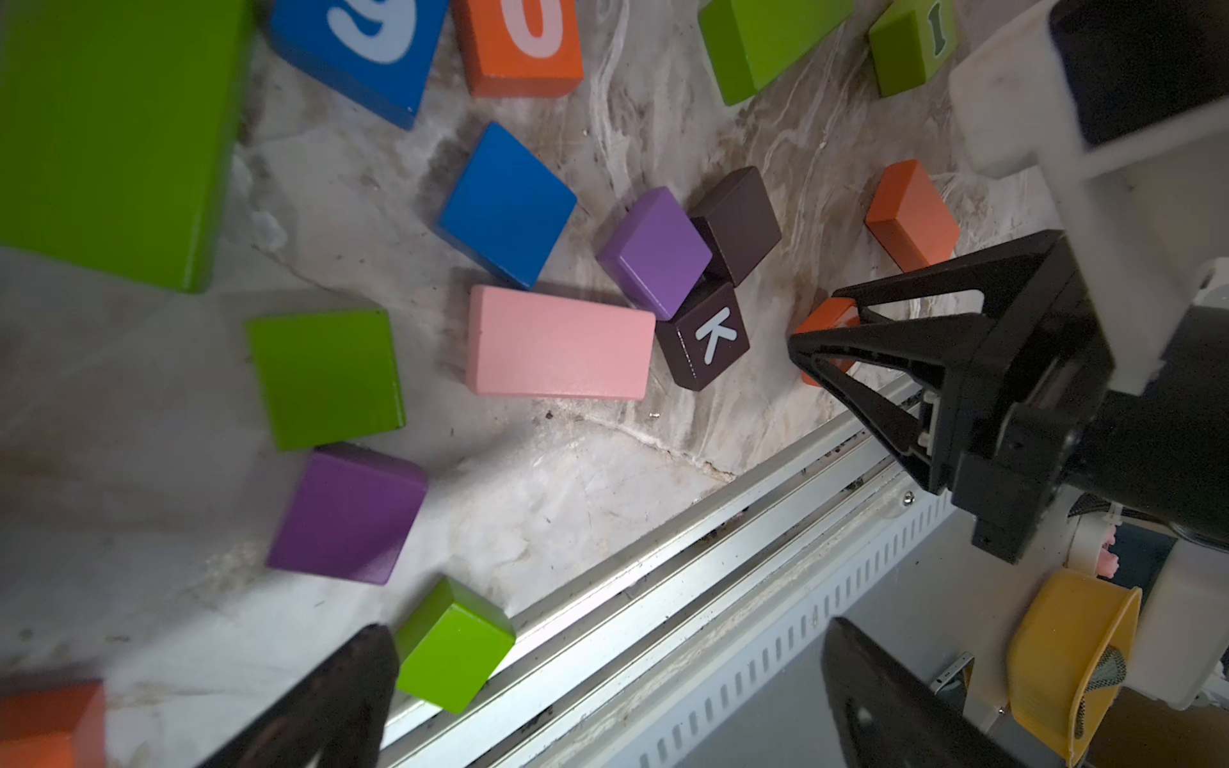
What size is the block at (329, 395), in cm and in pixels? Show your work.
True size ~ 3.0 cm
Edges: (315, 313), (337, 441)
Apparent size = sqrt((337 - 315)**2 + (441 - 313)**2) = 130 px
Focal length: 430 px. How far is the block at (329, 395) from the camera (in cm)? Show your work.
Depth = focal length * true size / apparent size = 430 * 3.0 / 130 = 9.9 cm
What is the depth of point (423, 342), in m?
0.128
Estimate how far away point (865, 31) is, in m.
0.191
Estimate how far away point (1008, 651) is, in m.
0.501
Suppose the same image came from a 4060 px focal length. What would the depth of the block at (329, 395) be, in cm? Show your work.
Depth = focal length * true size / apparent size = 4060 * 3.0 / 130 = 93.7 cm
